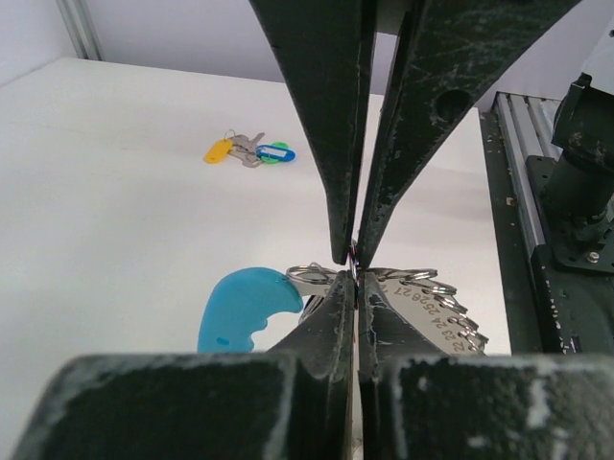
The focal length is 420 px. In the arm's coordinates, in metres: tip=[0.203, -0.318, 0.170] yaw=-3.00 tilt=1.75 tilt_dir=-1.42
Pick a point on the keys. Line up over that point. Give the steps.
Keys: pixel (246, 150)
Going straight down, the gripper lands at: (357, 281)
Offset right in the picture ≈ -0.132 m
Offset up in the picture ≈ 0.349 m
Picture right, in the arm's axes = (cos(yaw), sin(yaw)) = (cos(-3.00), sin(-3.00)) = (-0.990, -0.141)
Picture up, in the arm's axes = (-sin(yaw), cos(yaw)) = (0.141, -0.990)
Move = offset right × picture right + offset up × picture up = -0.132 × (-0.990, -0.141) + 0.349 × (0.141, -0.990) = (0.180, -0.327) m
Target = tip + move = (0.203, -0.318) + (0.180, -0.327) = (0.383, -0.645) m
Length of the move = √(0.180² + (-0.327)²) = 0.373 m
Already lined up (within 0.02 m)? 0.373 ≥ 0.02, so no
